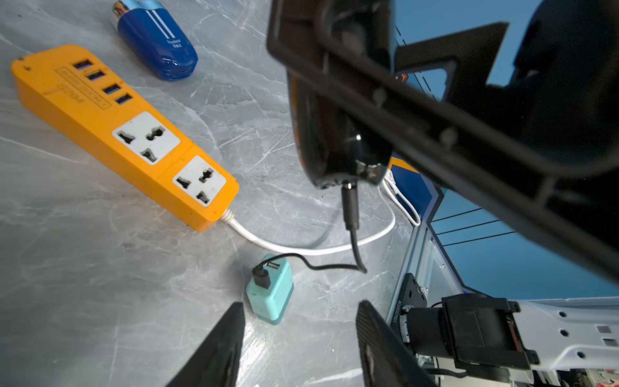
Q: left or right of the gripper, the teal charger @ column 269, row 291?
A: left
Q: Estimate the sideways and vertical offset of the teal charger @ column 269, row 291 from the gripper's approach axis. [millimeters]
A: 30mm to the left, 75mm down
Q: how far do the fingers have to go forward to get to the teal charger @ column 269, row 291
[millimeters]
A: 72mm
